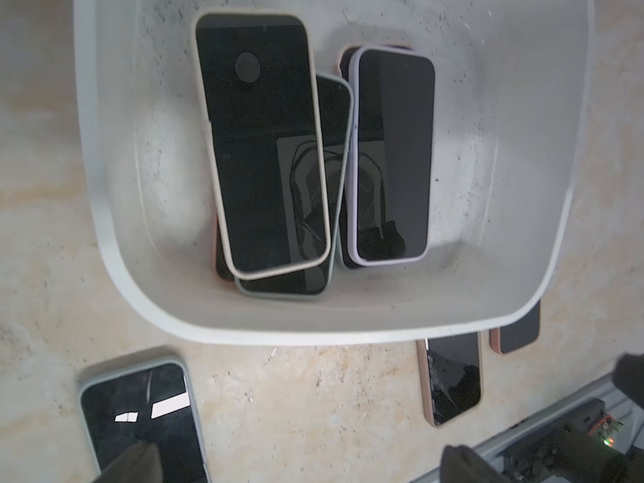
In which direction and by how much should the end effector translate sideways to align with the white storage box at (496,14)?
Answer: 0.183 m right
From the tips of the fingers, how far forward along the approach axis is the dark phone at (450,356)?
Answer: roughly 0.208 m
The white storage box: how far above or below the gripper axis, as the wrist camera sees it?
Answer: 0.142 m up
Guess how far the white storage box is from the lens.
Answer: roughly 0.290 m
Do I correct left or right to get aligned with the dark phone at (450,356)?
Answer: right
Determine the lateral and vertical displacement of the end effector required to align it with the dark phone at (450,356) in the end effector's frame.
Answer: 0.172 m right; 0.149 m down
